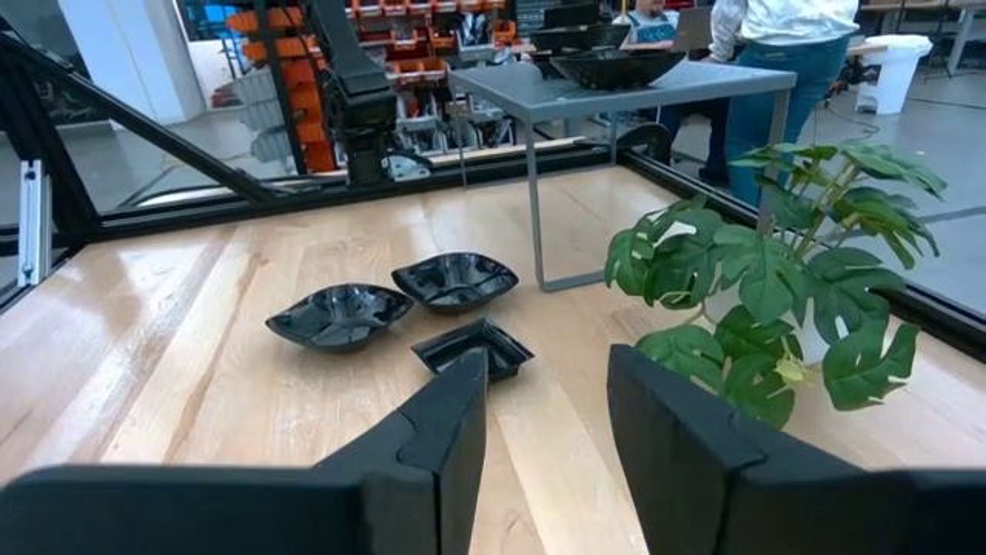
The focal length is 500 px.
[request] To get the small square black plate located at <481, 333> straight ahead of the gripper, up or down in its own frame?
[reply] Down.
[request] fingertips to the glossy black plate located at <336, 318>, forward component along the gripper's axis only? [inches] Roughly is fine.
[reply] 10 in.
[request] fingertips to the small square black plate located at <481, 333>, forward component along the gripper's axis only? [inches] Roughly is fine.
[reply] 9 in.
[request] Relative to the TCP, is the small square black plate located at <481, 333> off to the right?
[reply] No.
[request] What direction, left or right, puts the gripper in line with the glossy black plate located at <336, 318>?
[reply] Left.
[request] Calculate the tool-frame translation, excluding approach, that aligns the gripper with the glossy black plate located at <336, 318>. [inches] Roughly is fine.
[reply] Left: 5 in / down: 4 in.
